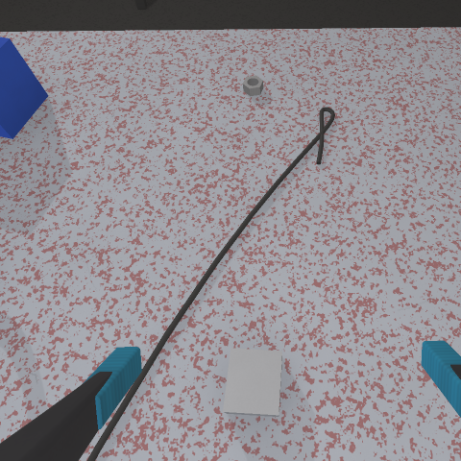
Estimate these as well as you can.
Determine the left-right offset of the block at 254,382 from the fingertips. Left: 1.5 centimetres
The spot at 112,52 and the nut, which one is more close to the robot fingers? The nut
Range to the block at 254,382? 19.3 centimetres
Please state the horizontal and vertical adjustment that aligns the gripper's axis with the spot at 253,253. Left: 1.9 centimetres; up: 1.5 centimetres
